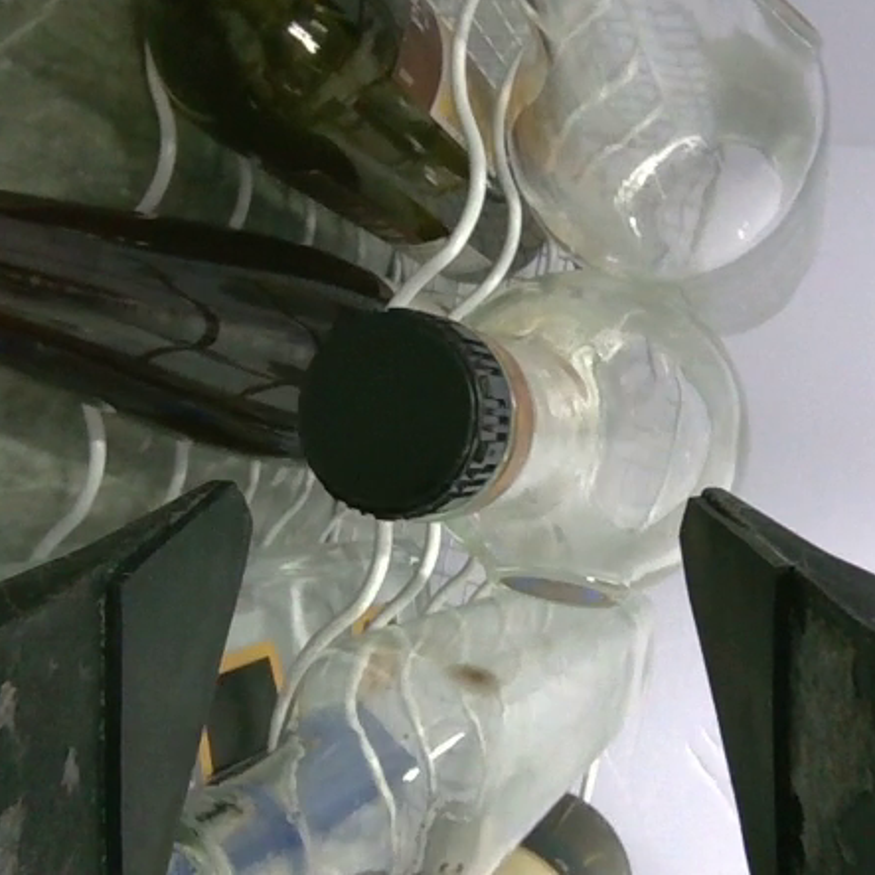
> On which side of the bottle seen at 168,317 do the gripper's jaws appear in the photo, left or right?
right
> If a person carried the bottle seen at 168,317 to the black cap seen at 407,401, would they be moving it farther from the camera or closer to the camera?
closer
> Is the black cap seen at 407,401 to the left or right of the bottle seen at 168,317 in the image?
right
